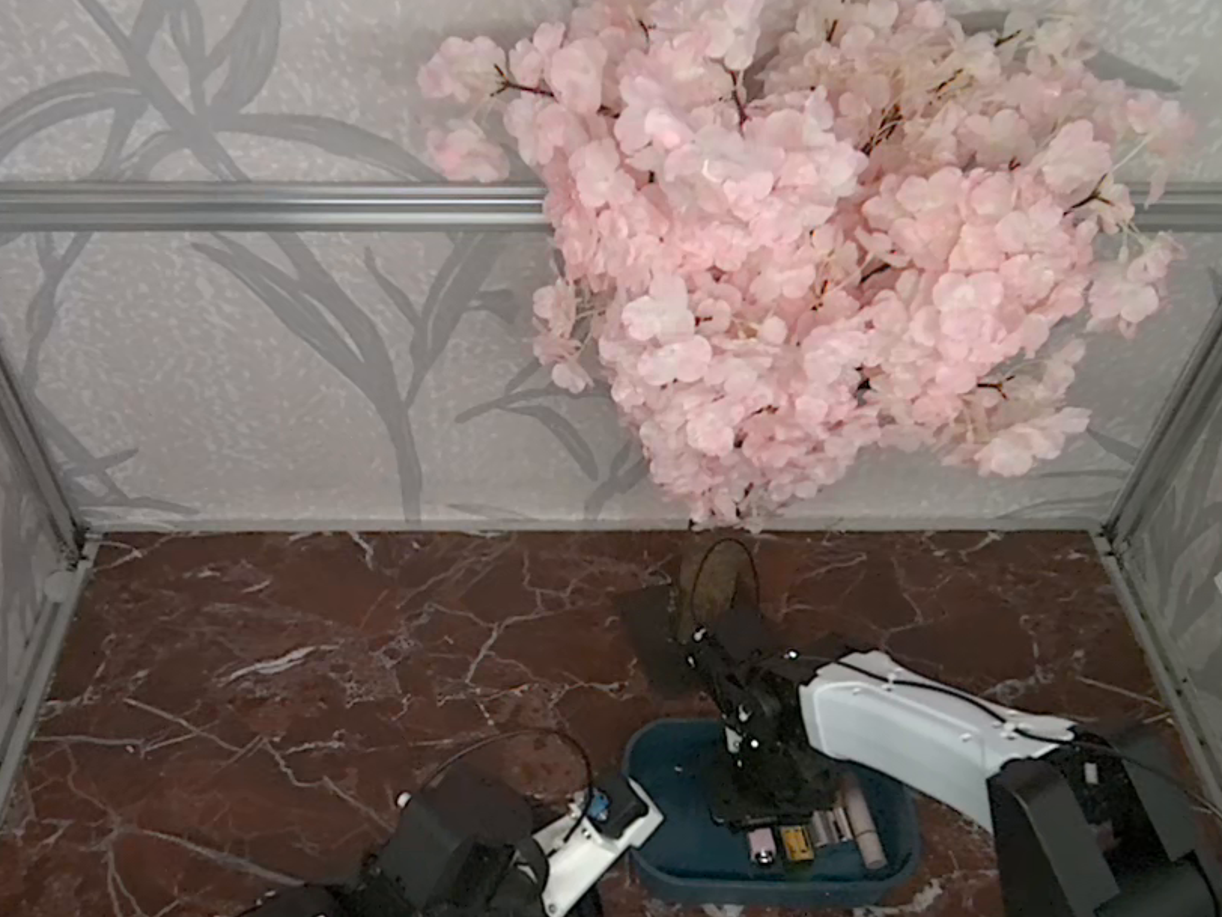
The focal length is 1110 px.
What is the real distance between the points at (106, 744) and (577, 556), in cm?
51.7
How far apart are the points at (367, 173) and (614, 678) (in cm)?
51.7
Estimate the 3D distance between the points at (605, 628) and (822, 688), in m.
0.456
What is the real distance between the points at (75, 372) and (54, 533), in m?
0.212
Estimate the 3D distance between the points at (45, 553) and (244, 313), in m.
0.387
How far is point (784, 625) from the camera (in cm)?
114.2
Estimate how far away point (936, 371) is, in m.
0.710
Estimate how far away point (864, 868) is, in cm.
96.3
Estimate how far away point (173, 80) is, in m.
0.896
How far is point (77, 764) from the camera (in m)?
1.045
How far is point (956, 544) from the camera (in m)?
1.220
